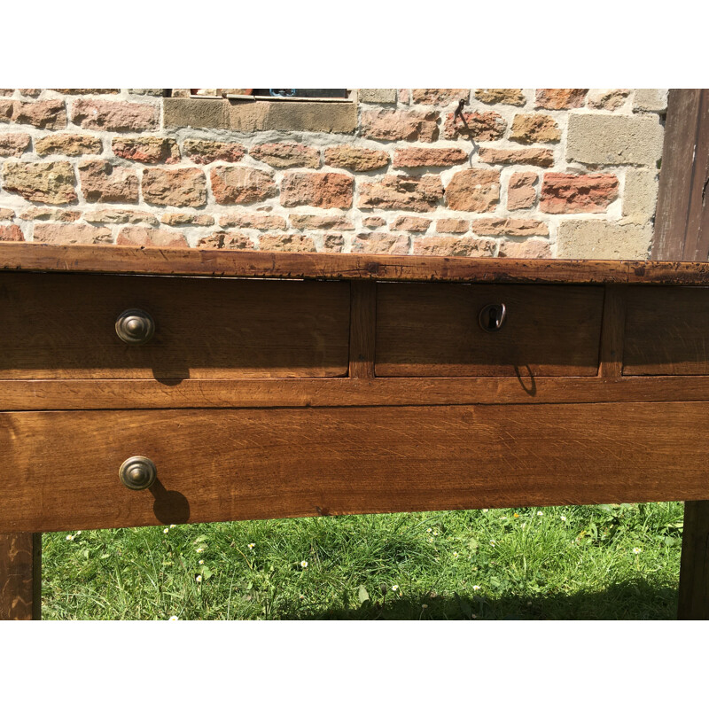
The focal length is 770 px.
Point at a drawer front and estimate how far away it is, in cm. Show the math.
Location: (481, 352)
Edge pixels: (377, 331), (600, 331)
Apparent size = 600 - 377 = 223 px
Physical size ~ 29.0 cm
Depth = focal length * physical size / apparent size = 770 * 29.0 / 223 = 100.1 cm
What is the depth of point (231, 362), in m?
0.96
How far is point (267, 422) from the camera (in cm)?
96.7
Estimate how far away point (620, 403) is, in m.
1.03
